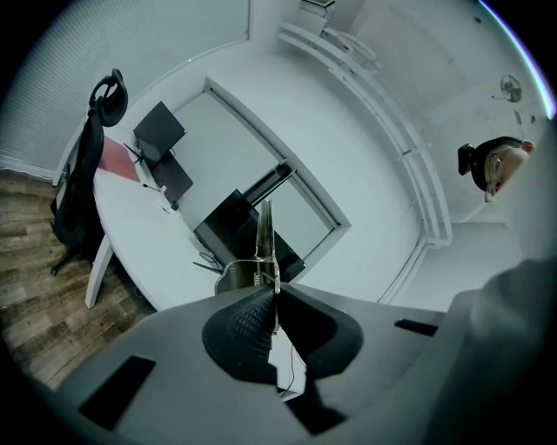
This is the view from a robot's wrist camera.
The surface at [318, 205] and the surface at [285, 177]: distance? 41.5 centimetres
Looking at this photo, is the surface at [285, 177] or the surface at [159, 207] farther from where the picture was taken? the surface at [285, 177]
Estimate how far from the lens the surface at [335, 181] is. 108.4 centimetres
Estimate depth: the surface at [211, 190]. 104.6 centimetres
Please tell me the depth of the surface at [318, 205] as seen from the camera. 123.9 centimetres
